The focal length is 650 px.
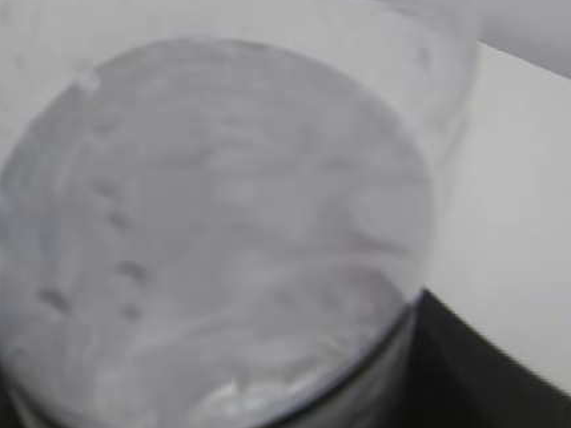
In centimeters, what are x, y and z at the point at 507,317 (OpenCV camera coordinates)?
(8.0, 3.7, 25.1)

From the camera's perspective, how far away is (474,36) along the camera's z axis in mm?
399

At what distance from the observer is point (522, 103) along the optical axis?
360 mm

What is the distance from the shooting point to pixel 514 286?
0.860ft

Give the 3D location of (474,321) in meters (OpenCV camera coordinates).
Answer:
(0.067, 0.038, 0.246)

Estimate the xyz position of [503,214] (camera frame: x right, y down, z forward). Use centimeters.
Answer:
(9.3, 0.0, 29.1)

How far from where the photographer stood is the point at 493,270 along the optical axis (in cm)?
26.6

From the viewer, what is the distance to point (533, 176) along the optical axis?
314mm

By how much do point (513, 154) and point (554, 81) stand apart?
0.288 feet

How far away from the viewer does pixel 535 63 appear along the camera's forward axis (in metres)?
0.397

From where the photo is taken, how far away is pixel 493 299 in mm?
255

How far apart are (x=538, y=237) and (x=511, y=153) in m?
0.056

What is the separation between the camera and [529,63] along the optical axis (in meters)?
0.394

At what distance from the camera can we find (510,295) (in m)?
0.258

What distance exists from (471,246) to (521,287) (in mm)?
24
